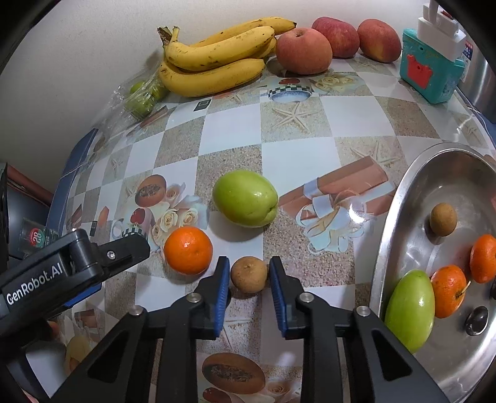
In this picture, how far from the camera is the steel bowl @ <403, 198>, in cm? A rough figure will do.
9 cm
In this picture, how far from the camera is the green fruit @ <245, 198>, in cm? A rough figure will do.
12 cm
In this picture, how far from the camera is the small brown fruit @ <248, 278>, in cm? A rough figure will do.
11 cm
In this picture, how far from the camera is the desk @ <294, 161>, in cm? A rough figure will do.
15 cm
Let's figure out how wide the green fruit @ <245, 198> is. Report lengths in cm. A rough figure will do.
5 cm
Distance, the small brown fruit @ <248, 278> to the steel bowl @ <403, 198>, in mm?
110 mm
